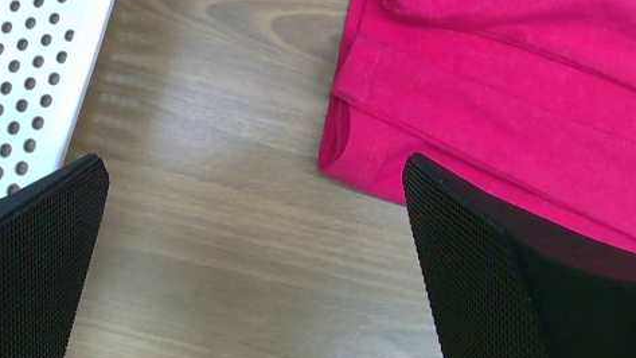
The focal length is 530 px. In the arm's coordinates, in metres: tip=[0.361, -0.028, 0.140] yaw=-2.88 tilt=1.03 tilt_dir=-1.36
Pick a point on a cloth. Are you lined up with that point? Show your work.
Cloth: at (519, 49)
Going straight down, the gripper lands at: (243, 167)
Offset right in the image ≈ 0.156 m
Offset up in the image ≈ 0.064 m
Image right, in the arm's axes = (cos(yaw), sin(yaw)) = (cos(-2.88), sin(-2.88)) = (-0.966, -0.259)
Image up, in the arm's axes = (-sin(yaw), cos(yaw)) = (0.259, -0.966)
Move = offset right × image right + offset up × image up = 0.156 × (-0.966, -0.259) + 0.064 × (0.259, -0.966) = (-0.134, -0.102) m
Target = tip + move = (0.361, -0.028) + (-0.134, -0.102) = (0.227, -0.130) m
Length of the move = √((-0.134)² + (-0.102)²) = 0.168 m
Lined up (within 0.02 m)? 0.168 ≥ 0.02, so no
